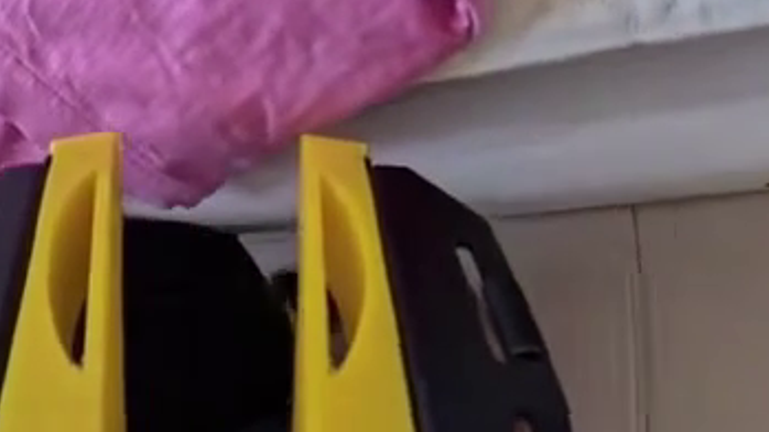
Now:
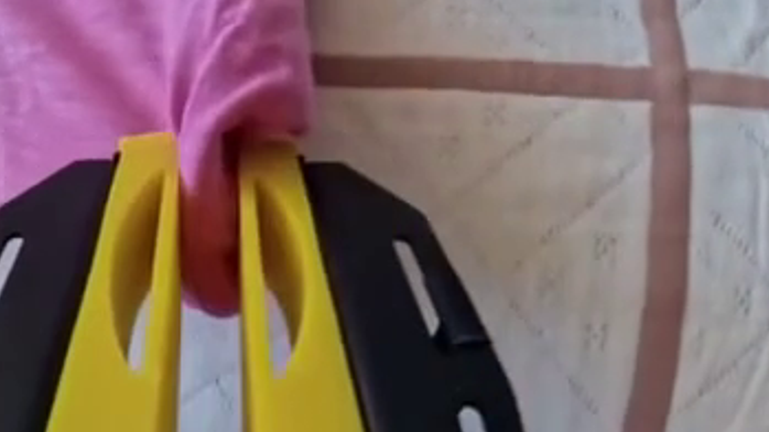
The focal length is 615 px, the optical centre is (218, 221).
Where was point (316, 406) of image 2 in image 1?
moved
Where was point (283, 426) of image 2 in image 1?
moved
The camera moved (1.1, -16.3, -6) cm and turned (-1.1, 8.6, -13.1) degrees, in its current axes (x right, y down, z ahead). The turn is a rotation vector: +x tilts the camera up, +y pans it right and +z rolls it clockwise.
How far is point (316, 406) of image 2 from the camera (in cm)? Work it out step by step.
Same point in image 1: it moved, so can't triangulate
Depth ≈ 7.4 cm
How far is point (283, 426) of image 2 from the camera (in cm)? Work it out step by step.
Same point in image 1: it moved, so can't triangulate
Depth ≈ 7.2 cm
